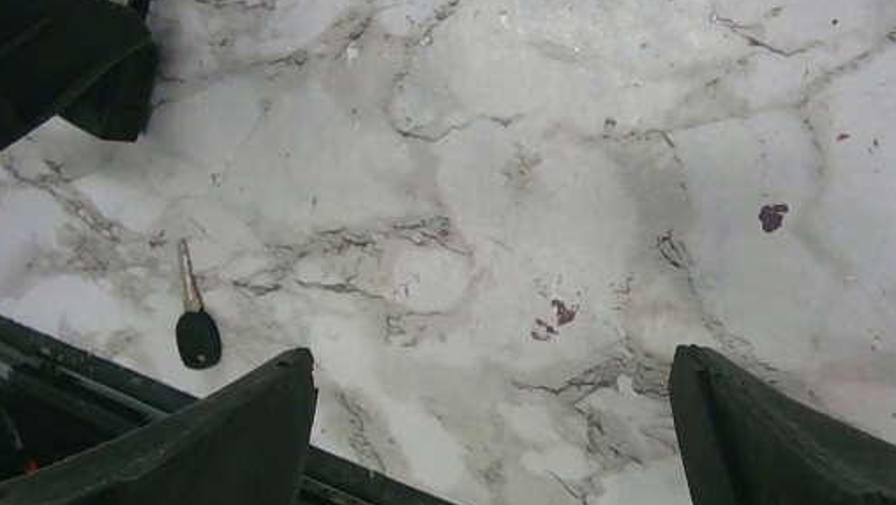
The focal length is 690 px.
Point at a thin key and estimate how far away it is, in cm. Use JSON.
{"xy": [198, 334], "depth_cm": 33.6}
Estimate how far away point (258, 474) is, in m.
0.117
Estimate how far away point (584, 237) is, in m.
0.242
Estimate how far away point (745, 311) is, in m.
0.222
